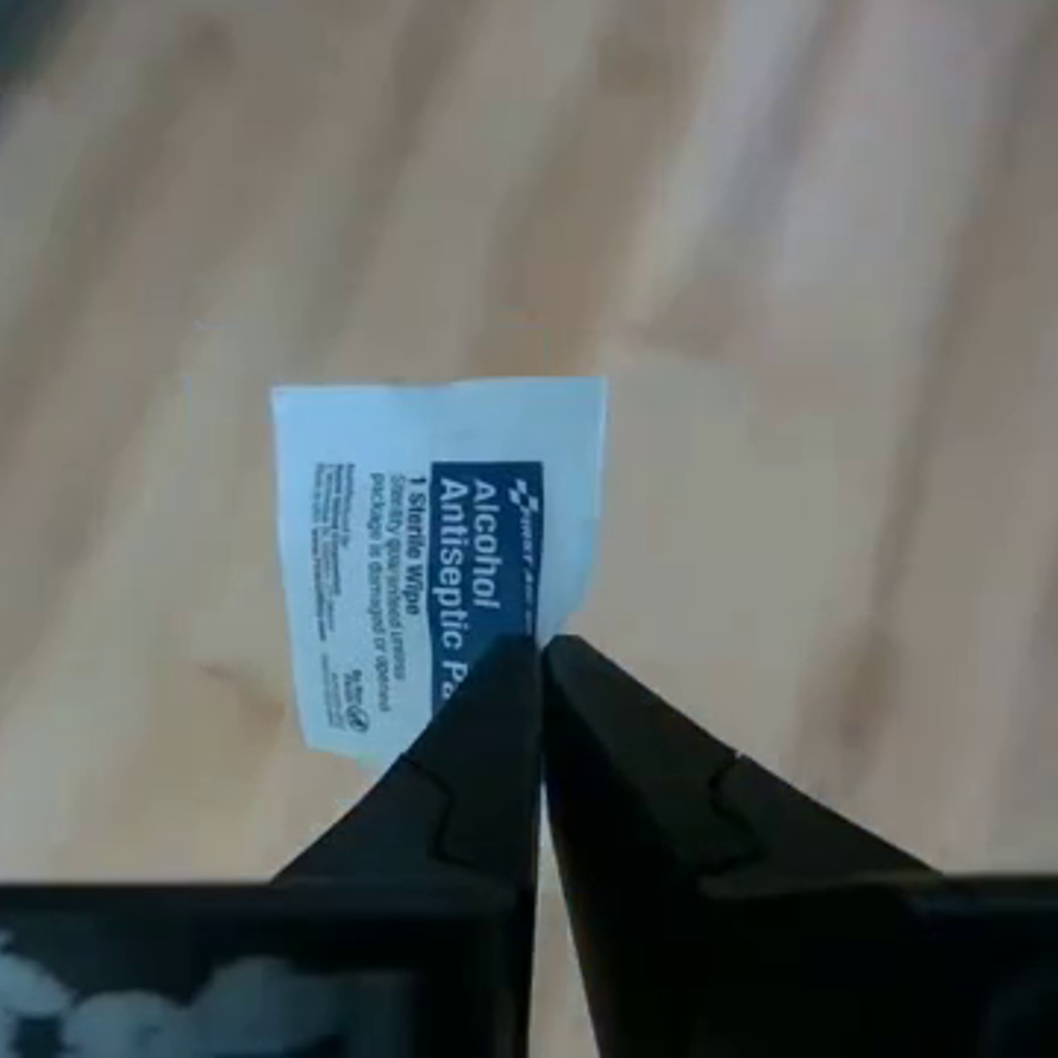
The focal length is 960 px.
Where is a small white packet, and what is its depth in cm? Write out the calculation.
Pixel: (436, 474)
Endpoints: (285, 576), (588, 566)
Span in pixels = sqrt((588 - 285)^2 + (576 - 566)^2) = 303 px
Real span ≈ 3.7 cm
Distance = focal length * real span / span in pixels = 960 * 3.7 / 303 = 11.7 cm
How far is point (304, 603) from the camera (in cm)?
11.7
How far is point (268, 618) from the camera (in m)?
0.29
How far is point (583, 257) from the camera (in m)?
0.31
